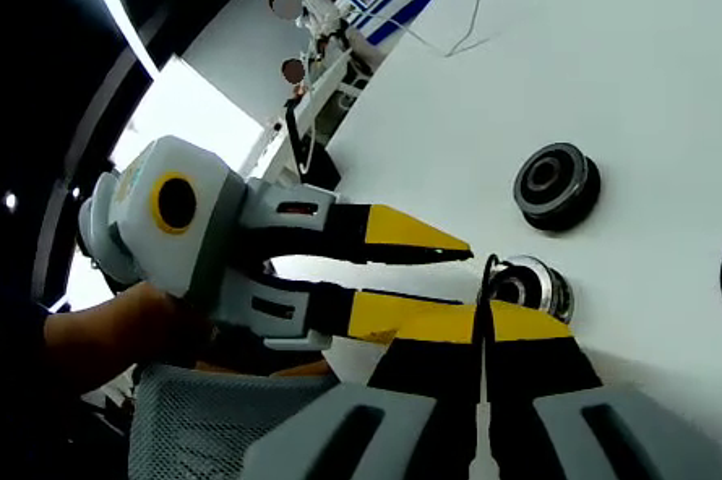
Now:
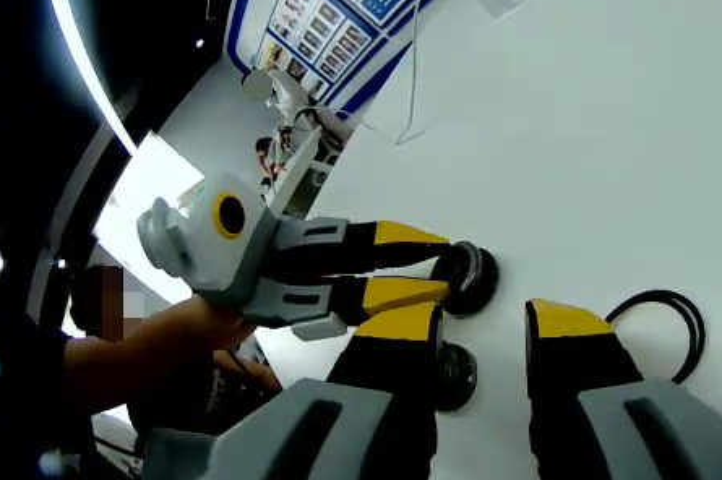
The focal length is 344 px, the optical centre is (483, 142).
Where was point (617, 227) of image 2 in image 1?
out of view
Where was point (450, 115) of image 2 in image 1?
[517, 26]
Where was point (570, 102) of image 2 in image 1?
[669, 16]
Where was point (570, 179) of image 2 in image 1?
[680, 87]
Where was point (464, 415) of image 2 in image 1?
hidden
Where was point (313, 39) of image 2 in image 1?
out of view
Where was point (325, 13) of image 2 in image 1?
out of view
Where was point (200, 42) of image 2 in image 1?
out of view
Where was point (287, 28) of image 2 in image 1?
out of view
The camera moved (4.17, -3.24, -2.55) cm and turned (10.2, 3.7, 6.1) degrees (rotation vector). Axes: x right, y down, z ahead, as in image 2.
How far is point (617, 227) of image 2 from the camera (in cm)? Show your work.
In image 1: out of view, so can't triangulate
Estimated depth: about 15.2 cm
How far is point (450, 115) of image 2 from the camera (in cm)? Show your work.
In image 1: (517, 26)
Lens distortion: small
With the camera's turn undone = (517, 26) rotated by (-10.2, -3.7, -6.1) degrees = (485, 90)
Disparity in x = 485 - 450 = 35 px
Pixels from centre = 485 - 483 = 2 px
Depth = (focal length * move right - pixels from centre * move ahead) / disparity = (344 * 4.17 - 2 * (-2.55)) / 35 = (1434.48 - (-5.1)) / 35 = 1439.58 / 35 = 41.1 cm
